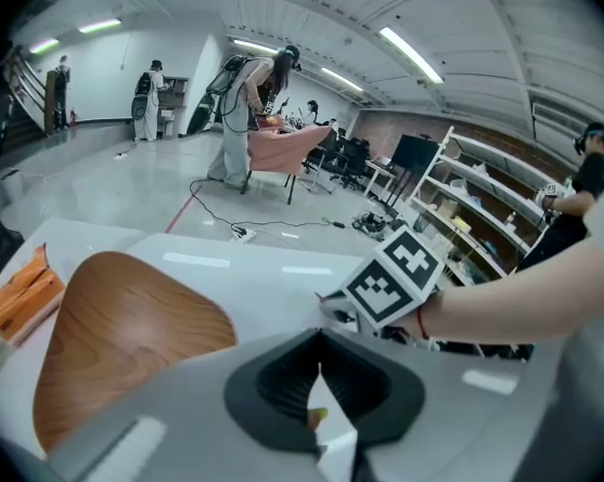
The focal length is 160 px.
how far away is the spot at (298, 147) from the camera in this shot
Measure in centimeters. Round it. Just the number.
140
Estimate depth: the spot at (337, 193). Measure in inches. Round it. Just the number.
110
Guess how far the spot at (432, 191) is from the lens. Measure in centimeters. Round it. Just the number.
249
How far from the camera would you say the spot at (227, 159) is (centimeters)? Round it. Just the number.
144
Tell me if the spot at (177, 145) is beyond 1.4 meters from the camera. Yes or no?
yes
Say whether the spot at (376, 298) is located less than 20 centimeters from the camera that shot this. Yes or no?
yes
